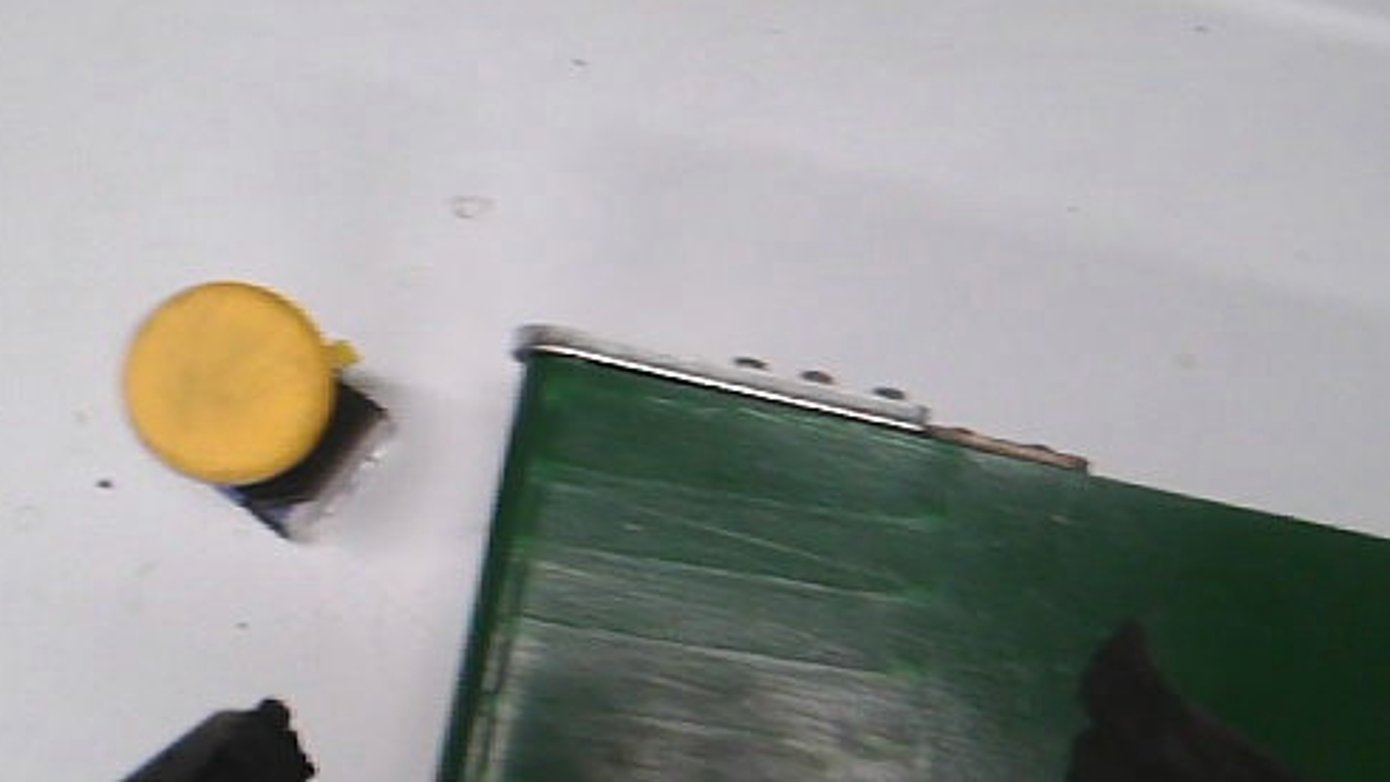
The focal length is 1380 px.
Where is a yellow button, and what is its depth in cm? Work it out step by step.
Position in the image: (233, 366)
Edges: (135, 335), (323, 429)
Size in the image = sqrt((323 - 135)^2 + (429 - 335)^2) = 210 px
True size: about 3.9 cm
Distance = focal length * true size / size in the image = 1380 * 3.9 / 210 = 25.6 cm
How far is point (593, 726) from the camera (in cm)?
25.8
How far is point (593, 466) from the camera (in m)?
0.266
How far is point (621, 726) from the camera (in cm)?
25.9
